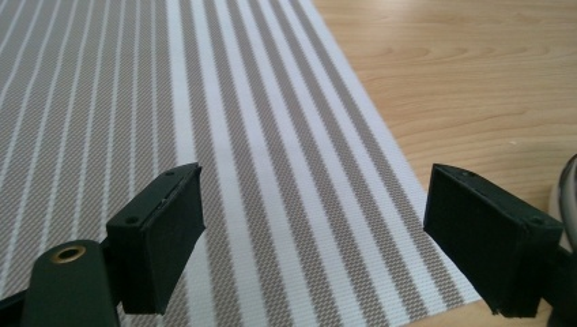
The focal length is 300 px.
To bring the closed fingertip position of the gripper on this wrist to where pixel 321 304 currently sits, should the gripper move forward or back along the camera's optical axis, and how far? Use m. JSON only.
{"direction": "forward", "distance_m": 0.029}

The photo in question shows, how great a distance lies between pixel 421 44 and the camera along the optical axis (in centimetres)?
30.7

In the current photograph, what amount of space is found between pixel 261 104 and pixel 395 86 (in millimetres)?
121

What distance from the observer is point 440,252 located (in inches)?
6.64

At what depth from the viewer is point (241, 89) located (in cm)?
22.3

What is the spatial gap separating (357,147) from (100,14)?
0.24 meters

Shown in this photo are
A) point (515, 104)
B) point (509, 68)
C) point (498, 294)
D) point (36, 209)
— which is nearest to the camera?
point (498, 294)

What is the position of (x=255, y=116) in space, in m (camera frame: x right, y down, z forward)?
(-0.024, -0.033, 0.208)

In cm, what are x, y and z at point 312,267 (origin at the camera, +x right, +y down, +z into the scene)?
(1.2, 5.4, 15.2)

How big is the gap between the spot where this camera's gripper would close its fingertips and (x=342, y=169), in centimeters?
8.3

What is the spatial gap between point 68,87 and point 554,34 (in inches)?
20.71

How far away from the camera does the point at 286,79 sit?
0.780 feet

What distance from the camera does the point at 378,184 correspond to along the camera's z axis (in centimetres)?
19.0

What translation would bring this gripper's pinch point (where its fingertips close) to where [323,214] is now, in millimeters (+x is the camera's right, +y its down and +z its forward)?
(10, 22, 58)

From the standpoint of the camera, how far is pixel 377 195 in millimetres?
185

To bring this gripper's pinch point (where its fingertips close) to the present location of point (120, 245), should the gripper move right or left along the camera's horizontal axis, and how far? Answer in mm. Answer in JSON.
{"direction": "left", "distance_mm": 46}

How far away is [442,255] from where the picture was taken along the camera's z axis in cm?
16.8

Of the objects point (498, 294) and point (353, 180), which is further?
point (353, 180)

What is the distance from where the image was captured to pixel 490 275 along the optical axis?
7.1cm

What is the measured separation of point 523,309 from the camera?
67 millimetres

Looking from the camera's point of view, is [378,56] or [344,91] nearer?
[344,91]

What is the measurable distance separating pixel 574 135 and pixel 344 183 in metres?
0.23

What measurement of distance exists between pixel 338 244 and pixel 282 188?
0.04 m

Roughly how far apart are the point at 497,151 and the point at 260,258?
20.0 centimetres

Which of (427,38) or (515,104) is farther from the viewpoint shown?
(427,38)

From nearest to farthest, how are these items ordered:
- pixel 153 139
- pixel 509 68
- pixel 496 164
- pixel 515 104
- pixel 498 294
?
pixel 498 294 < pixel 153 139 < pixel 496 164 < pixel 515 104 < pixel 509 68

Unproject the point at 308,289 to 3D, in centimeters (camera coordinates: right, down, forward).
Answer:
(1.0, 6.2, 14.6)
